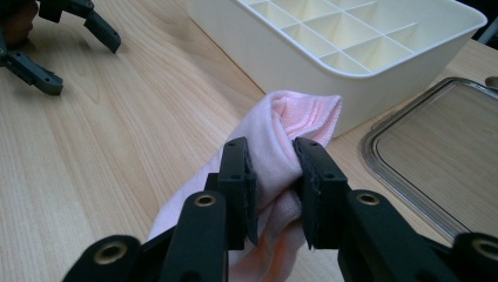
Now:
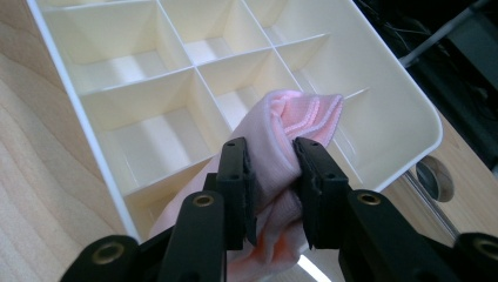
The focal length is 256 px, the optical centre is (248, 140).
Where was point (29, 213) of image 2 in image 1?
[221, 114]
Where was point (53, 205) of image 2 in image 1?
[231, 111]
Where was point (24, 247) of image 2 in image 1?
[223, 128]
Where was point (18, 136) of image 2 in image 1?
[204, 83]
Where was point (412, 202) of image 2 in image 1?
[492, 104]
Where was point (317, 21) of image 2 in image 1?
out of view
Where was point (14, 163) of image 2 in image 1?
[206, 94]
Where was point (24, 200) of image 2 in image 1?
[216, 109]
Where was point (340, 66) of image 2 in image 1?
[392, 18]
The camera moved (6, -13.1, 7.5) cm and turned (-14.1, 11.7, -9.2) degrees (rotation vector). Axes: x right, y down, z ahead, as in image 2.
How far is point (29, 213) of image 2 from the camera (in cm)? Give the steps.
Match in image 1: (221, 114)
Lens distortion: small
Corrected for the turn = (221, 114) rotated by (14.1, -11.7, 9.2) degrees = (173, 36)
Disparity in y = 36 - 213 = -177 px
Pixels from centre = 36 - 140 = -104 px
Depth = (focal length * move down - pixels from centre * move ahead) / disparity = (256 * (-13.1) - (-104) * 7.5) / (-177) = (-3353.6 - (-780)) / (-177) = -2573.6 / (-177) = 14.5 cm
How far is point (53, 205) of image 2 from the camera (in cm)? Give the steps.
Match in image 1: (231, 111)
Lens distortion: small
Corrected for the turn = (231, 111) rotated by (14.1, -11.7, 9.2) degrees = (185, 35)
Disparity in y = 35 - 205 = -170 px
Pixels from centre = 35 - 140 = -105 px
Depth = (focal length * move down - pixels from centre * move ahead) / disparity = (256 * (-13.1) - (-105) * 7.5) / (-170) = (-3353.6 - (-787.5)) / (-170) = -2566.1 / (-170) = 15.1 cm
